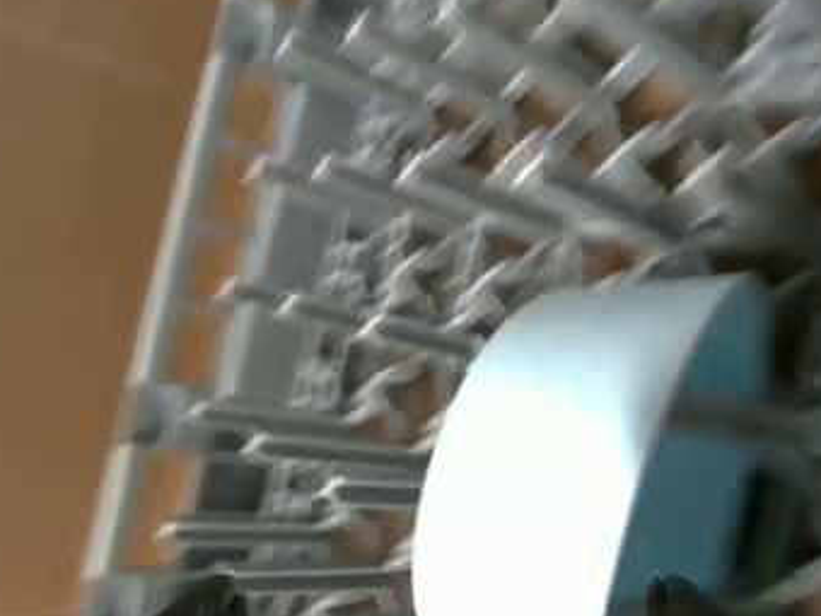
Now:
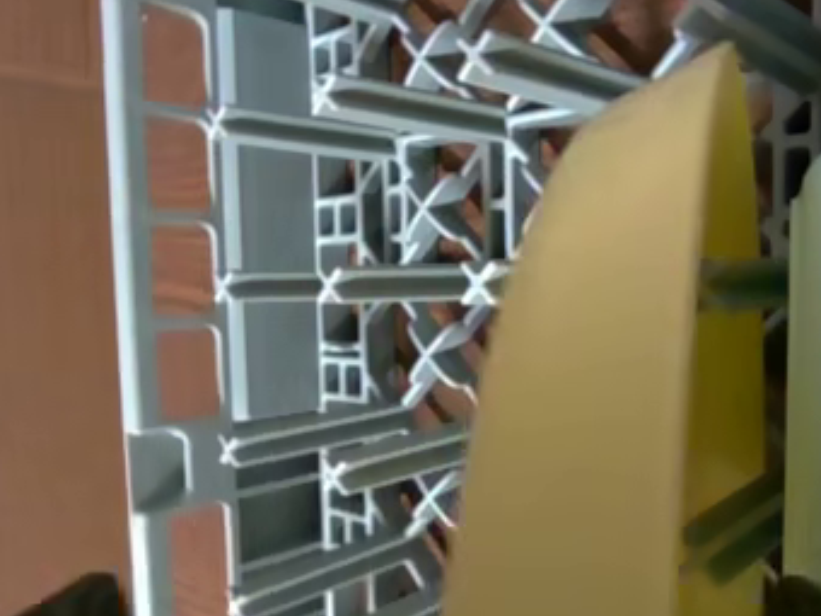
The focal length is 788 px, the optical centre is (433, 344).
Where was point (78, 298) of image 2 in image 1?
[146, 274]
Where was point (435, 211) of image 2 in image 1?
[414, 272]
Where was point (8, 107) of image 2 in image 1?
[135, 112]
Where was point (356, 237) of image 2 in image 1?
[360, 278]
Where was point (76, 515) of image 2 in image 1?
[92, 449]
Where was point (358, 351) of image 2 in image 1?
[333, 369]
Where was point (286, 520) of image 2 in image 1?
[241, 488]
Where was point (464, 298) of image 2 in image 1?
[413, 346]
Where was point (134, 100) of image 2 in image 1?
[211, 136]
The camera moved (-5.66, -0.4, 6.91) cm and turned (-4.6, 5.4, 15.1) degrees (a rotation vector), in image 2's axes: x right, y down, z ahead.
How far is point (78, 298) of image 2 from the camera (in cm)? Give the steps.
In image 1: (146, 274)
Lens distortion: small
With the camera's turn undone = (146, 274) rotated by (4.6, -5.4, -15.1) degrees = (40, 298)
Disparity in x = 40 - 78 = -38 px
Pixels from centre = 40 - 433 = -393 px
Depth = (focal length * move right - pixels from centre * move ahead) / disparity = (788 * (-5.66) - (-393) * 6.91) / (-38) = (-4460.08 - (-2715.63)) / (-38) = -1744.45 / (-38) = 45.9 cm
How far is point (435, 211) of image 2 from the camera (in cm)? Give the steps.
In image 1: (414, 272)
Lens distortion: small
With the camera's turn undone = (414, 272) rotated by (4.6, -5.4, -15.1) degrees = (313, 225)
Disparity in x = 313 - 435 = -122 px
Pixels from centre = 313 - 433 = -120 px
Depth = (focal length * move right - pixels from centre * move ahead) / disparity = (788 * (-5.66) - (-120) * 6.91) / (-122) = (-4460.08 - (-829.2)) / (-122) = -3630.88 / (-122) = 29.8 cm
